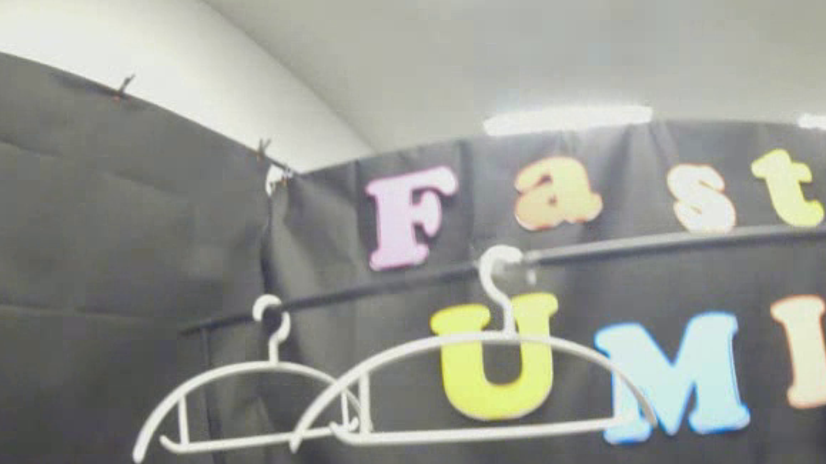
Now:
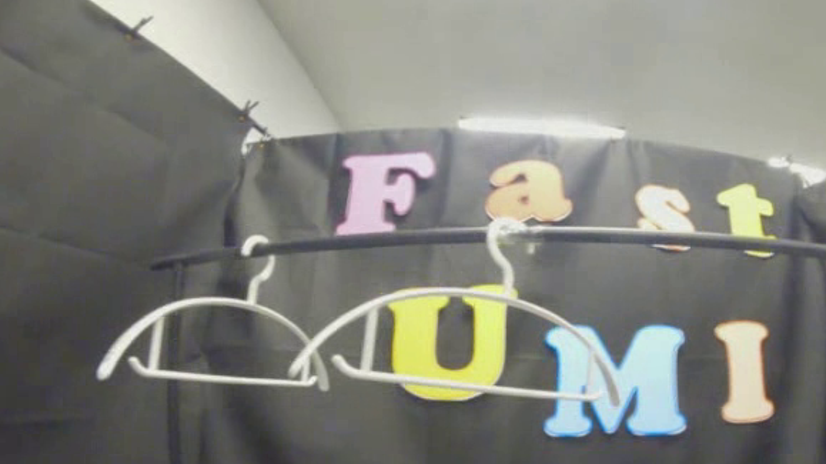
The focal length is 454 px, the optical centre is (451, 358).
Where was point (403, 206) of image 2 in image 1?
[432, 226]
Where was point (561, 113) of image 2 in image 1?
[588, 97]
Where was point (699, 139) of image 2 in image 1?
[724, 107]
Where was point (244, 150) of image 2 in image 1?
[268, 190]
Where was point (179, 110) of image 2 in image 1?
[191, 163]
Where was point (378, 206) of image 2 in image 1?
[408, 229]
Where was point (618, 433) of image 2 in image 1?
[680, 432]
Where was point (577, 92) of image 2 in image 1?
[591, 75]
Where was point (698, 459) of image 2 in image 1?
[765, 449]
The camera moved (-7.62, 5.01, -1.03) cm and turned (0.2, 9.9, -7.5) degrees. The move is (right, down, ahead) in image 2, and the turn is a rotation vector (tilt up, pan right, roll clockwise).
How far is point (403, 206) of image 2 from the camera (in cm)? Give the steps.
In image 1: (432, 226)
Lens distortion: too large to triangulate
Estimated depth ≈ 127.7 cm
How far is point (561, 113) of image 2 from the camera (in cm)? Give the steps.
In image 1: (588, 97)
Lens distortion: too large to triangulate
Estimated depth ≈ 254.6 cm
